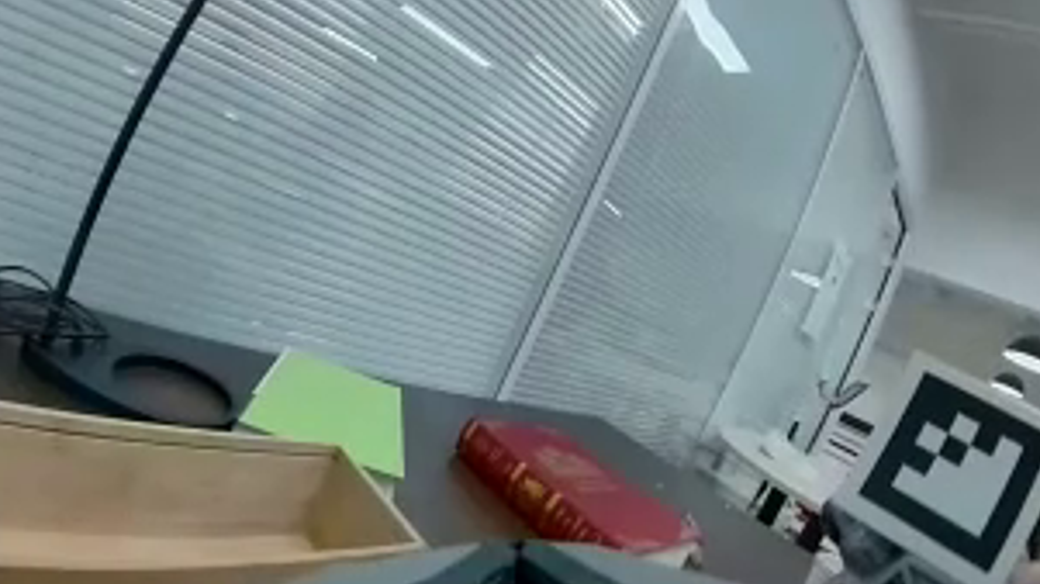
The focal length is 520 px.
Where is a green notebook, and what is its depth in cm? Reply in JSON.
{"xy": [312, 399], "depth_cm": 52.8}
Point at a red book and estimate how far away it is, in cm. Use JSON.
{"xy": [540, 471], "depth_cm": 56.3}
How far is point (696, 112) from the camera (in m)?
1.25
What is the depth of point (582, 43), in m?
0.96
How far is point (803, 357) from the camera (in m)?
2.42
